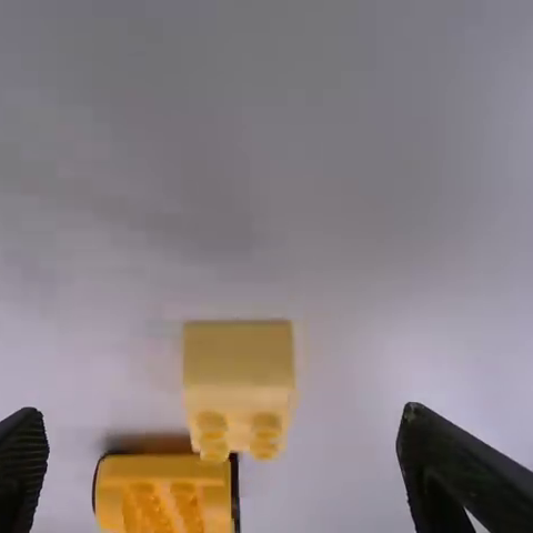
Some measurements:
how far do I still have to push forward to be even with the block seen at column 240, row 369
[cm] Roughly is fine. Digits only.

3

